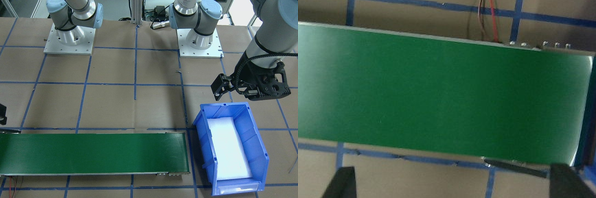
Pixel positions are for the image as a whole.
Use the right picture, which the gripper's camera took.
[request] what sideways move puts the gripper in line with the green conveyor belt at (399, 91)? Give it in centimetres.
[reply] 4.9 centimetres to the left
[request] How far off is the green conveyor belt at (399, 91) from whoever took this picture? Give it in centimetres.
[reply] 41.8 centimetres
